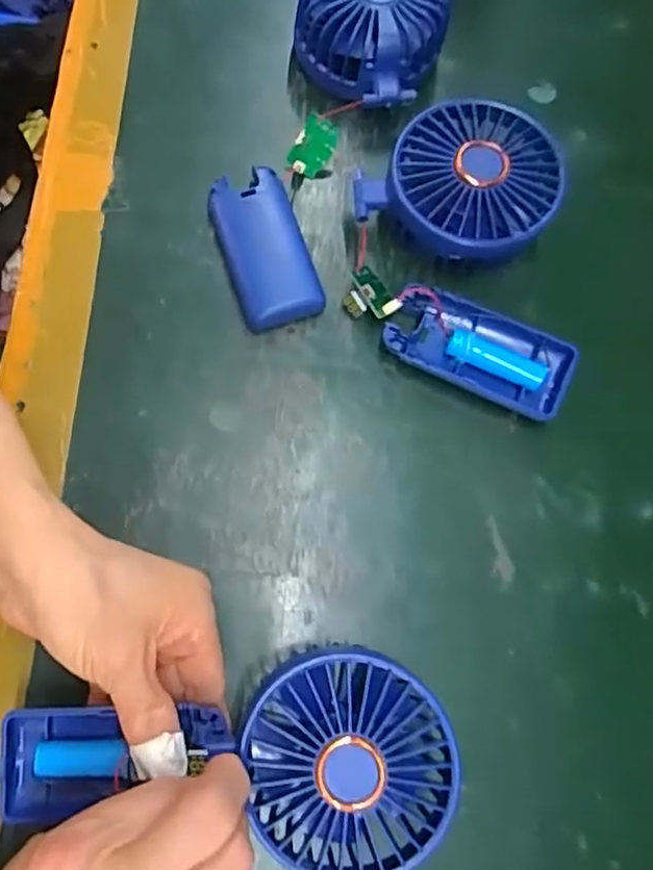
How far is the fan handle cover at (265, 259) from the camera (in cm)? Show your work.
Endpoints: (224, 178), (278, 328)
Physical span ≈ 8.8 cm
Span in the image = √((278 - 224)² + (328 - 178)²) = 159 px
Focal length ≈ 670 px
Depth = focal length · physical span / span in the image = 670 · 8.8 / 159 = 37.1 cm
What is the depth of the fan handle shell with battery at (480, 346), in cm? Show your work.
Endpoints: (386, 320), (562, 400)
Physical span ≈ 10.2 cm
Span in the image = √((562 - 386)² + (400 - 320)²) = 193 px
Depth = focal length · physical span / span in the image = 670 · 10.2 / 193 = 35.4 cm
